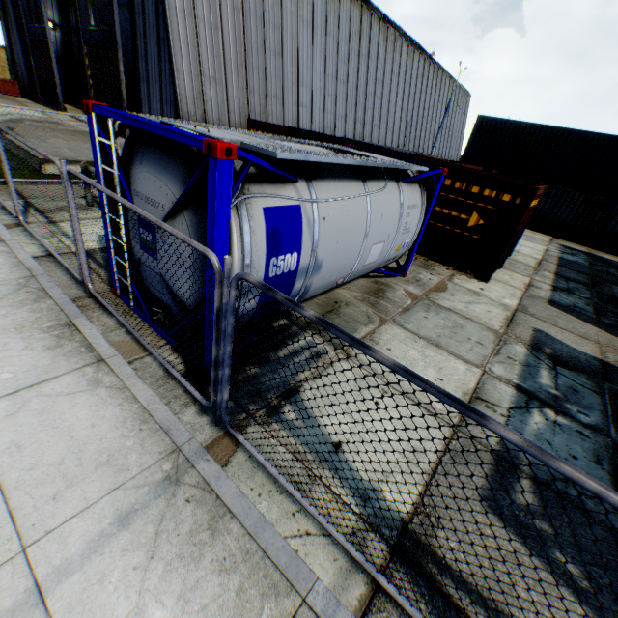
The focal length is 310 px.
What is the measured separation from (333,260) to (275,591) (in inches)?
174

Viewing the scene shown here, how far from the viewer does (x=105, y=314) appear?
17.0 ft

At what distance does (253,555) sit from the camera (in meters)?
2.75

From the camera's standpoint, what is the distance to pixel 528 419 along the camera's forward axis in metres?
4.93

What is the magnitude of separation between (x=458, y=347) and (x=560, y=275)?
9818 mm

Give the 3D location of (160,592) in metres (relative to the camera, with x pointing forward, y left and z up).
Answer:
(2.43, 1.17, -2.23)

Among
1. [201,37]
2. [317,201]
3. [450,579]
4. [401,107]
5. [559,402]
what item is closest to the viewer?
[450,579]

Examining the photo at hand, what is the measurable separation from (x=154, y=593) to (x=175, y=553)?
0.27m

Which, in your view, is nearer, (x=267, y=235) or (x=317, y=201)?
(x=267, y=235)

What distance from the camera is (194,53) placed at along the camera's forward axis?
1462 centimetres

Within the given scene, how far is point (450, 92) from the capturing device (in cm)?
3959

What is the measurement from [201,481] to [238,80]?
19694mm

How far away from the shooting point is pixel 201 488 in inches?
124

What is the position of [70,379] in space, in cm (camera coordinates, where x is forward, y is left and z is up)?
(396, 305, -90)

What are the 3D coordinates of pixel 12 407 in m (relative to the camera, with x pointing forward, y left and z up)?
(3.50, 3.36, -1.11)

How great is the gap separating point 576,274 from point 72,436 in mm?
17513

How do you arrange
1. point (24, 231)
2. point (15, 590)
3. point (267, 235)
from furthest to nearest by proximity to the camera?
point (24, 231), point (267, 235), point (15, 590)

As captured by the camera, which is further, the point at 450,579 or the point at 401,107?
the point at 401,107

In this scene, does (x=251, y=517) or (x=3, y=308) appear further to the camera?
(x=3, y=308)

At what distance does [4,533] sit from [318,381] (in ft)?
11.6

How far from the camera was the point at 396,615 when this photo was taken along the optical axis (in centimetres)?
258

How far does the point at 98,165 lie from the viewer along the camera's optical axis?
4.57m

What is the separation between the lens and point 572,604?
2.88 meters
